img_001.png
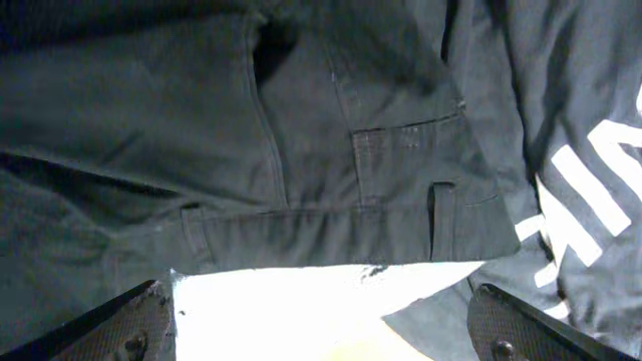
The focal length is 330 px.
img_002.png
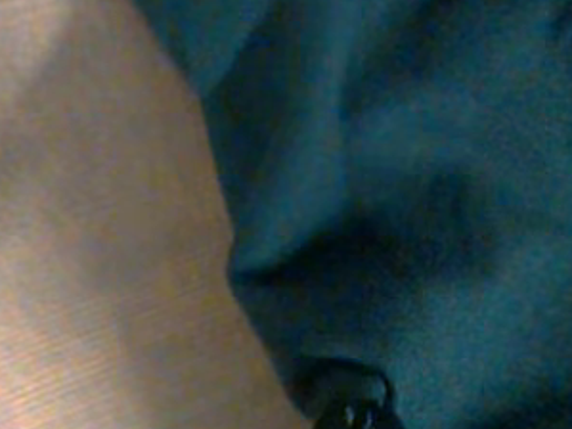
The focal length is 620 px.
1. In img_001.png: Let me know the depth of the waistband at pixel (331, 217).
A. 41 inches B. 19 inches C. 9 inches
C. 9 inches
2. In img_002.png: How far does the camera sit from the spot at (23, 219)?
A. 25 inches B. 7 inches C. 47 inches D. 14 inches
B. 7 inches
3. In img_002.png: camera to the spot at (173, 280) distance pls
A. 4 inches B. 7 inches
B. 7 inches
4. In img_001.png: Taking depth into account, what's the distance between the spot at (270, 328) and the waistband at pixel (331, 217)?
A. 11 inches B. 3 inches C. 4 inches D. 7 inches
C. 4 inches
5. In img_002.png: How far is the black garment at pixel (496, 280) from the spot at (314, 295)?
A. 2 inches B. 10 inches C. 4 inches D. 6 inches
A. 2 inches
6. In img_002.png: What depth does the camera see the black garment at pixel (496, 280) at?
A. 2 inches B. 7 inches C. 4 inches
B. 7 inches
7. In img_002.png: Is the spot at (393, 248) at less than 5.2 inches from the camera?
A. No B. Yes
A. No
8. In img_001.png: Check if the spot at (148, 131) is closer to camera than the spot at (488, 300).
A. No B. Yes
A. No
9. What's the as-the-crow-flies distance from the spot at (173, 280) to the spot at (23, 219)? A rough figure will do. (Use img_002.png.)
2 inches
